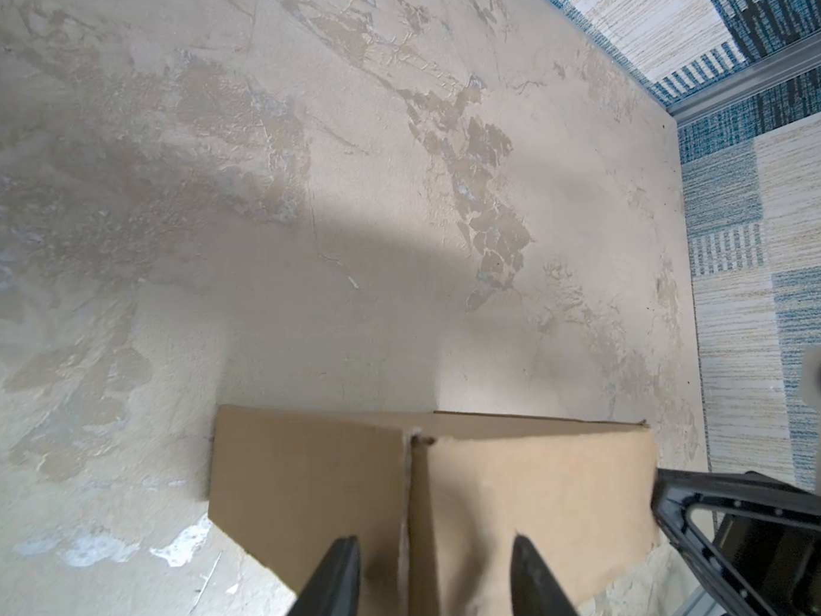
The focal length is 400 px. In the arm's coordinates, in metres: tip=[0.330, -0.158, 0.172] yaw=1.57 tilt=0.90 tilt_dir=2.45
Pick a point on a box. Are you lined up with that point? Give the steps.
Box: pixel (532, 480)
Going straight down, the gripper lands at: (428, 561)
Gap right in the picture ≈ 0.039 m
Gap up in the picture ≈ 0.013 m
Picture right, in the arm's axes = (cos(yaw), sin(yaw)) = (cos(1.57), sin(1.57)) = (0.001, 1.000)
Picture up, in the arm's axes = (-sin(yaw), cos(yaw)) = (-1.000, 0.001)
Move = gap right × picture right + gap up × picture up = 0.039 × (0.001, 1.000) + 0.013 × (-1.000, 0.001) = (-0.013, 0.039) m
Goal = tip + move = (0.330, -0.158) + (-0.013, 0.039) = (0.317, -0.119) m
Length of the move = √((-0.013)² + 0.039²) = 0.041 m
Lined up (within 0.02 m)? 0.041 ≥ 0.02, so no
